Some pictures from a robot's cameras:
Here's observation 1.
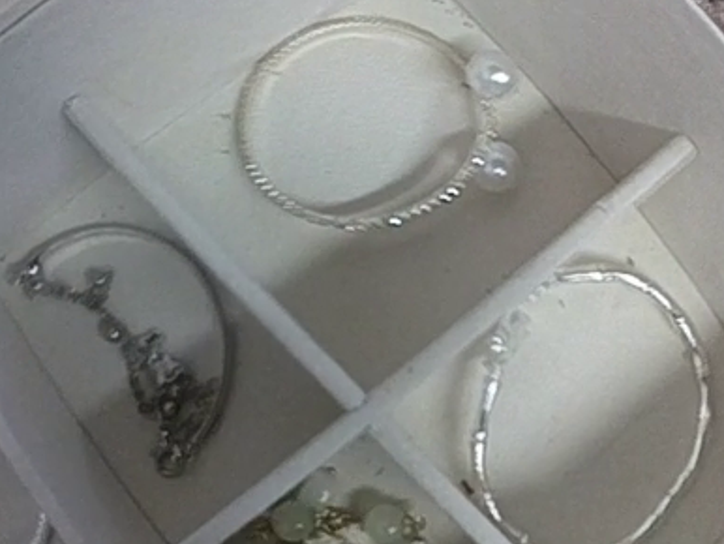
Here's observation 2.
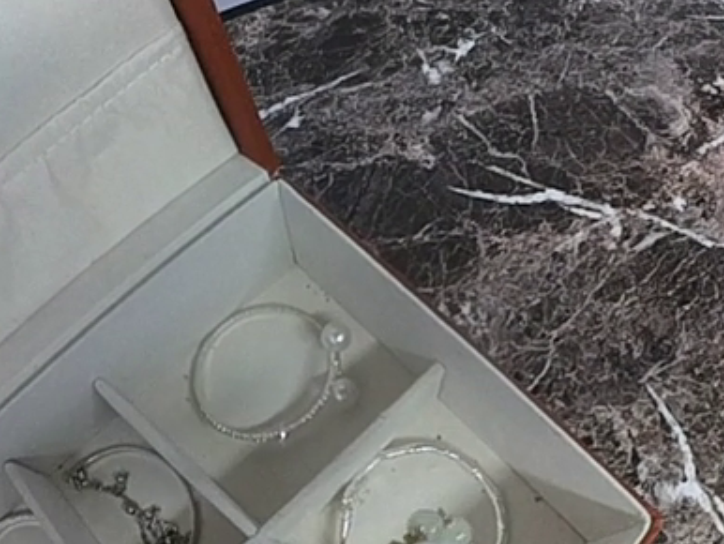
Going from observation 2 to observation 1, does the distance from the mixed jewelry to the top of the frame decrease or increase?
Decrease
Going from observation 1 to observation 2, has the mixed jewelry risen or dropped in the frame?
Dropped
